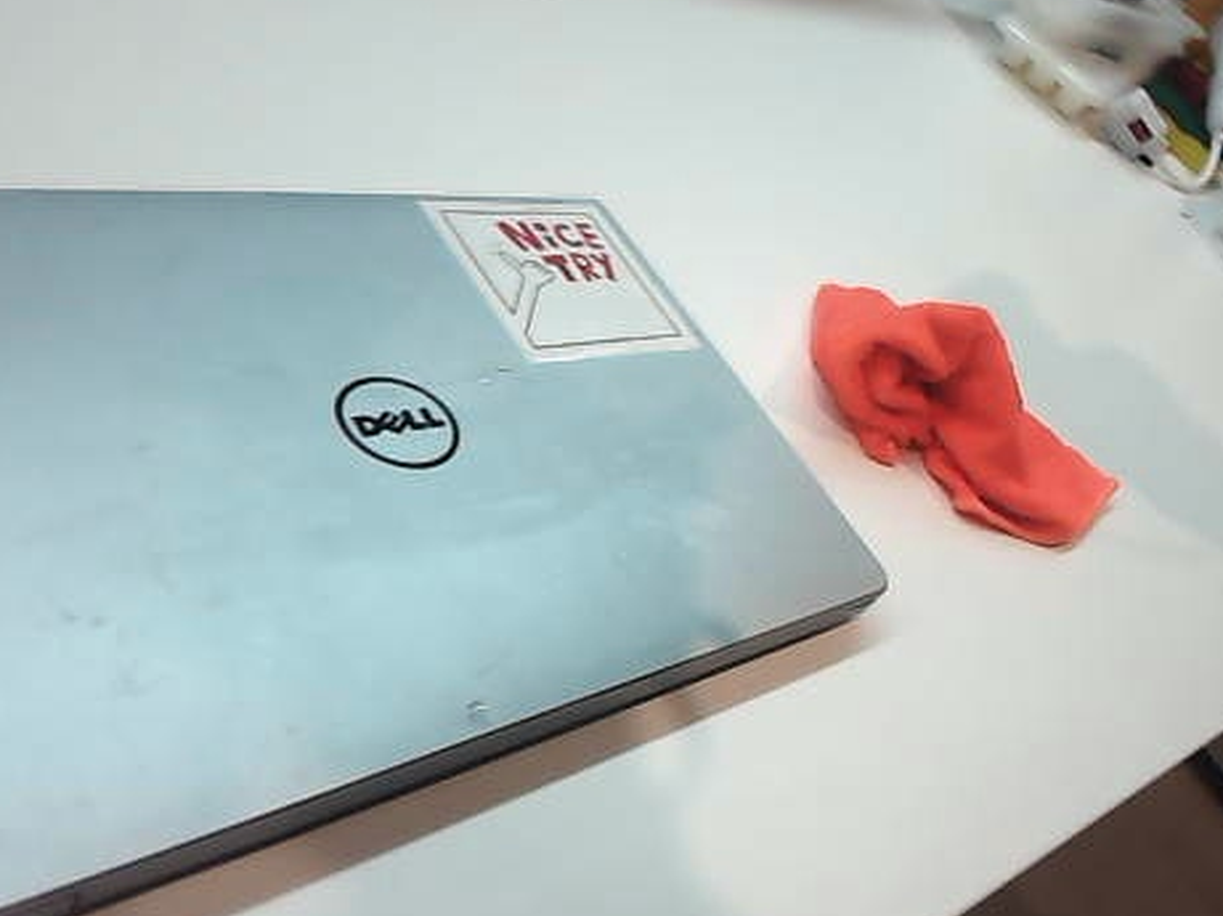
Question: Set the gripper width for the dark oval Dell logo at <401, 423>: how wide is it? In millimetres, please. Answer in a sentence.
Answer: The dark oval Dell logo at <401, 423> is roughly 40 mm across.

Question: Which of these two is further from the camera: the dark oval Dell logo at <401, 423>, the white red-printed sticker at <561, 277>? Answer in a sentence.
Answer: Looking at the dark oval Dell logo at <401, 423> and the white red-printed sticker at <561, 277>, the one further back is the white red-printed sticker.

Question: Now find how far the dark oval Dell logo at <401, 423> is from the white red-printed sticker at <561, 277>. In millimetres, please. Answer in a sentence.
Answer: From the white red-printed sticker at <561, 277> to the dark oval Dell logo at <401, 423> it is 127 mm.

